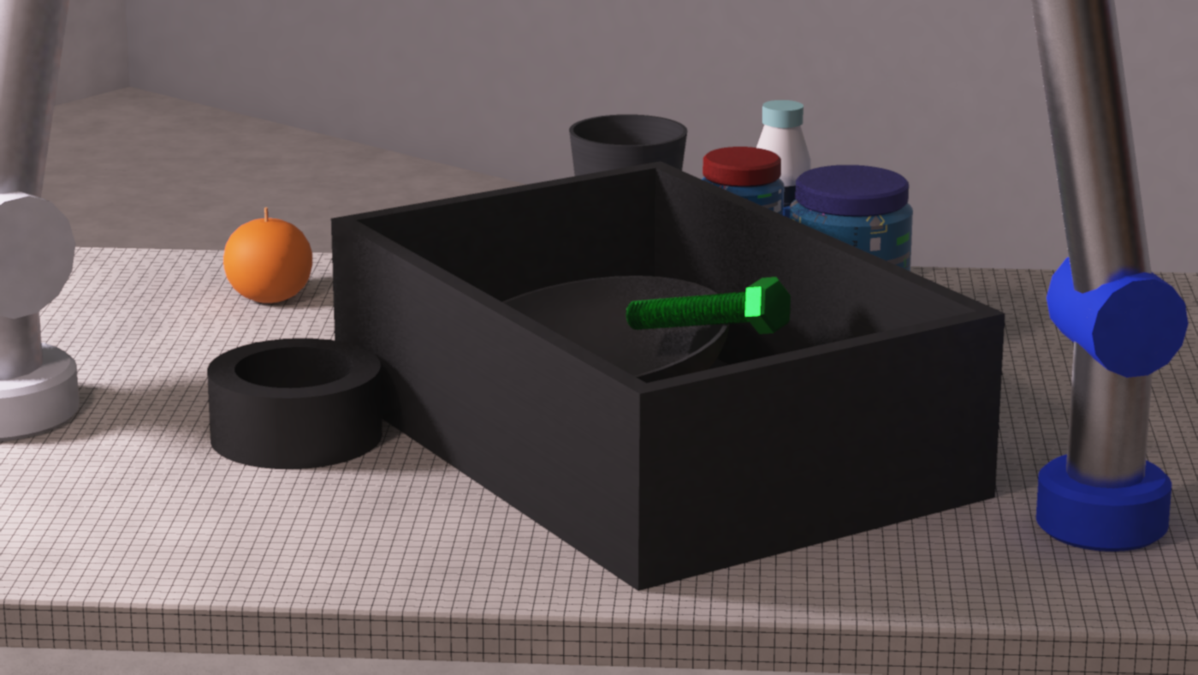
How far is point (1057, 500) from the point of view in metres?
1.662

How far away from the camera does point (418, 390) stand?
5.914 ft

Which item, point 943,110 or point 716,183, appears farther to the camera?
point 943,110

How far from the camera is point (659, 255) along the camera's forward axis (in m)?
1.999

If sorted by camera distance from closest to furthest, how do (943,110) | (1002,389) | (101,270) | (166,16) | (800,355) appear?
(800,355) < (1002,389) < (101,270) < (943,110) < (166,16)

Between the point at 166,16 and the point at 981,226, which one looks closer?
the point at 981,226

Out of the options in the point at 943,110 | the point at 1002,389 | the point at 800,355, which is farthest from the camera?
the point at 943,110

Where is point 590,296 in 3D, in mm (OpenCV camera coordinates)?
(-6, -28, 1923)

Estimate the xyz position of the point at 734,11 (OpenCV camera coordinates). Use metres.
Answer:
(0.230, -0.553, 4.796)

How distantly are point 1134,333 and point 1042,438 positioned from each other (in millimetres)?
222

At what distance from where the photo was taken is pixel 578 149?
2085mm

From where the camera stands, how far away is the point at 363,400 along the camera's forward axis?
1785 millimetres

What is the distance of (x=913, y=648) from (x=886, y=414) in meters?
0.163

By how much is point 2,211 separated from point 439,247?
0.298m

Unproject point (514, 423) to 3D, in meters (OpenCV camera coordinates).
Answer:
(-0.051, 0.052, 1.698)

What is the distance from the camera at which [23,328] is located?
5.975ft

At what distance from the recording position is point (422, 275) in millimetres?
1768

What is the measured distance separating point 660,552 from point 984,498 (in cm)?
23.8

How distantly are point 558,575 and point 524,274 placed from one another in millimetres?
372

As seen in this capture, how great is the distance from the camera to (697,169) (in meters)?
4.939

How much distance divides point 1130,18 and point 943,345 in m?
2.748

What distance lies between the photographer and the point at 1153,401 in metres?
1.891

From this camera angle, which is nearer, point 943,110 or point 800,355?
point 800,355
